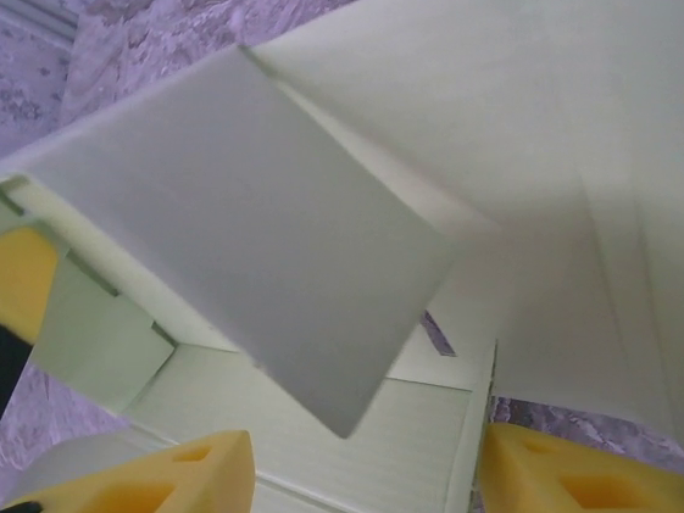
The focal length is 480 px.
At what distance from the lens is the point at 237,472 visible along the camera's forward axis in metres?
0.085

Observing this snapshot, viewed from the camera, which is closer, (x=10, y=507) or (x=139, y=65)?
(x=10, y=507)

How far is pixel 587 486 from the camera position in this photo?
0.070 m

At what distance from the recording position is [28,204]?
15.9 cm

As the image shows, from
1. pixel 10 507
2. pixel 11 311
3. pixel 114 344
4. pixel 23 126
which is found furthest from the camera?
pixel 23 126

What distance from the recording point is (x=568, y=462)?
0.071 metres

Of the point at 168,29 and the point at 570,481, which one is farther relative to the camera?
the point at 168,29

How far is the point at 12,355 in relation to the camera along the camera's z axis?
5.99 inches

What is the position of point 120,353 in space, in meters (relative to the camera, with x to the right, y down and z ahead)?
(-0.091, 0.040, 0.197)

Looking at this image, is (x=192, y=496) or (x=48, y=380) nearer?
(x=192, y=496)

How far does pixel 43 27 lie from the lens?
0.649 m

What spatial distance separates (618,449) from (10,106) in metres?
0.744

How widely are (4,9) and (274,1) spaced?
504mm

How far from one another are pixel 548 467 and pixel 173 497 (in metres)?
0.055

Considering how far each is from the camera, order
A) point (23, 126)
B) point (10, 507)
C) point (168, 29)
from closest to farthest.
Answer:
point (10, 507) → point (168, 29) → point (23, 126)

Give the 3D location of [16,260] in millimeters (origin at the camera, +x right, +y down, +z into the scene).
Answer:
(-107, 1, 160)

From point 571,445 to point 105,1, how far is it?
66.8 cm

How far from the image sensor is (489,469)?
0.085m

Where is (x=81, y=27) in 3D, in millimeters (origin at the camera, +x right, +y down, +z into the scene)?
(-326, -287, 611)

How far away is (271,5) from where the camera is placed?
1.057 feet

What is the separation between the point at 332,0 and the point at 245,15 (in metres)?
0.092

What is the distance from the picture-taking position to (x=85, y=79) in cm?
56.1

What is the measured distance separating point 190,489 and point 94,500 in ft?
0.044
